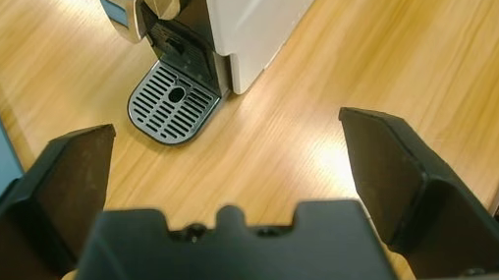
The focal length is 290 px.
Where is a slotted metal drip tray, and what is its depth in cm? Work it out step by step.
Location: (169, 107)
Opposite edges: (137, 86), (201, 126)
Span in pixels = sqrt((201 - 137)^2 + (126 - 86)^2) = 75 px
Physical span ≈ 8.3 cm
Depth = focal length * physical span / span in pixels = 290 * 8.3 / 75 = 32.1 cm
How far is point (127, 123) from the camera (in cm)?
33.1
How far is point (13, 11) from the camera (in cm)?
37.8
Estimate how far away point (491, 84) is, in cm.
31.6
